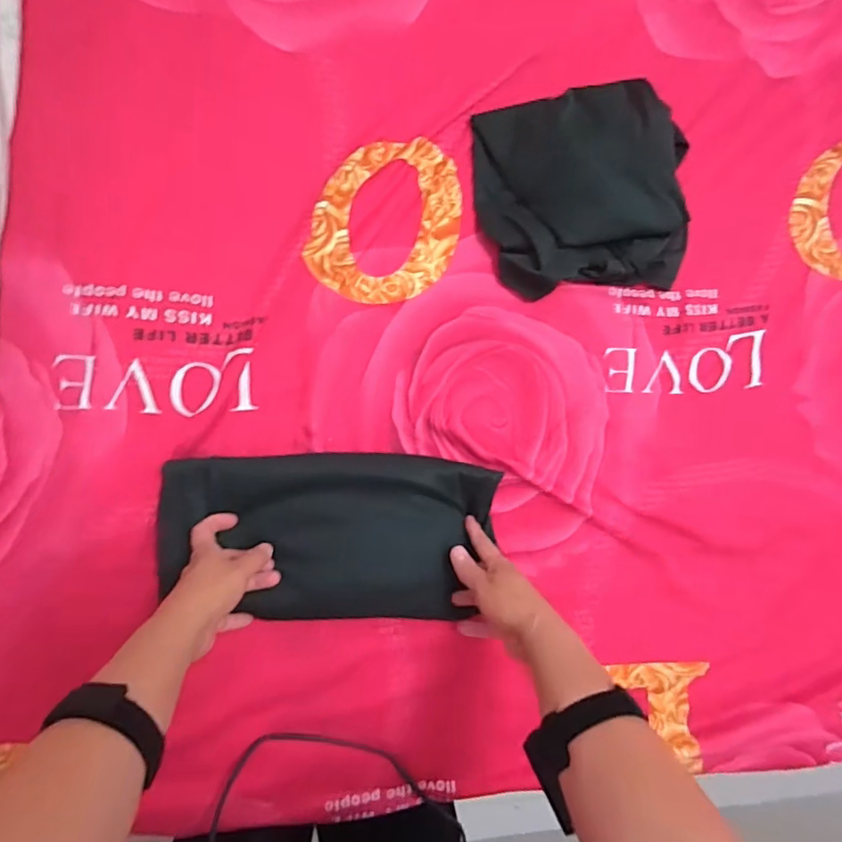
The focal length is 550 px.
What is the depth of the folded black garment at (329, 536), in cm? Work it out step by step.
Edge pixels: (156, 536), (491, 536)
Real size: about 33.8 cm
Apparent size = 491 - 156 = 335 px
Distance = focal length * real size / apparent size = 550 * 33.8 / 335 = 55.5 cm
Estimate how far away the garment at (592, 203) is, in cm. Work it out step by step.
Edge pixels: (579, 87), (579, 283)
Real size: about 21.3 cm
Apparent size = 283 - 87 = 196 px
Distance = focal length * real size / apparent size = 550 * 21.3 / 196 = 59.8 cm
